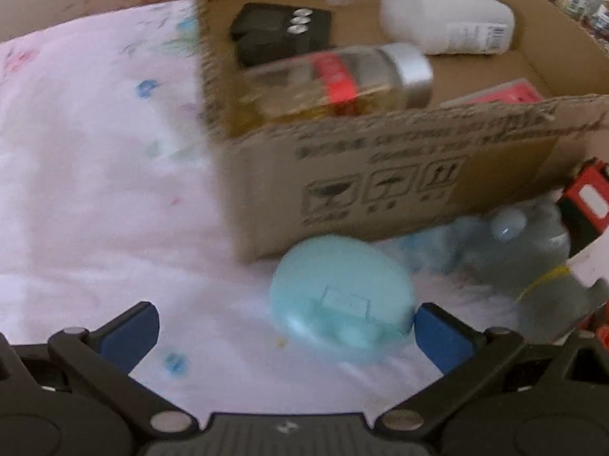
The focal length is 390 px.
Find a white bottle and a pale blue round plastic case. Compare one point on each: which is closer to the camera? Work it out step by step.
White bottle: pixel (445, 19), depth ≈ 21.9 cm
Pale blue round plastic case: pixel (342, 297), depth ≈ 13.5 cm
Comparison: 13.5 < 21.9
Closer: pale blue round plastic case
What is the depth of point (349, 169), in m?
0.131
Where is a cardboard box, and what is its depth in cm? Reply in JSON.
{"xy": [392, 174], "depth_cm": 14.0}
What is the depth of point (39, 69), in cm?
25.2
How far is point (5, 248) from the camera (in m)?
0.165
